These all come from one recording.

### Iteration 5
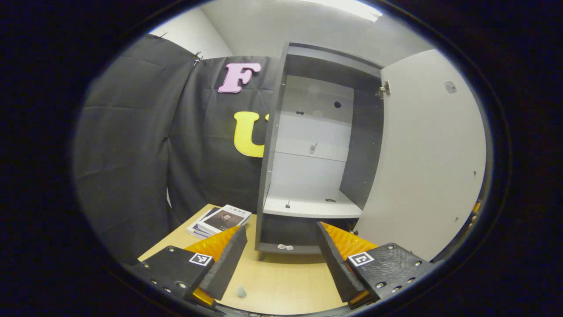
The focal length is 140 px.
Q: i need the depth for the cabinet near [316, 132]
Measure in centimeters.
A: 64.3 cm
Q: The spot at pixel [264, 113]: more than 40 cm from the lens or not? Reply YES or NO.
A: YES

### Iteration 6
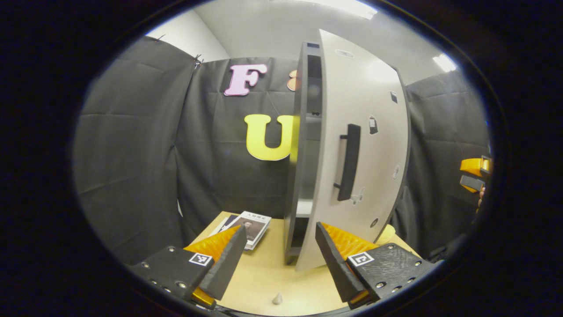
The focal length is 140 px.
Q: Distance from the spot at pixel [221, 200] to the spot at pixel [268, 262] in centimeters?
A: 56.5 cm
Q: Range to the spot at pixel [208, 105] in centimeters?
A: 81.4 cm
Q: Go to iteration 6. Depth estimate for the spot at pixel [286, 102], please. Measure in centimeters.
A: 85.0 cm
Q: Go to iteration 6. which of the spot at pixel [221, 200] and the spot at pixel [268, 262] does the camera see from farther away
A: The spot at pixel [221, 200]
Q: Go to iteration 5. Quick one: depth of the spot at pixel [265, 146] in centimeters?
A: 36.3 cm
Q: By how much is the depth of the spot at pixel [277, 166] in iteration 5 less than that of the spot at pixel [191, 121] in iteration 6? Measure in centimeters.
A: 11.9 cm
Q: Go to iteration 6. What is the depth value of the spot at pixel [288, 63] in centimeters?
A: 84.6 cm
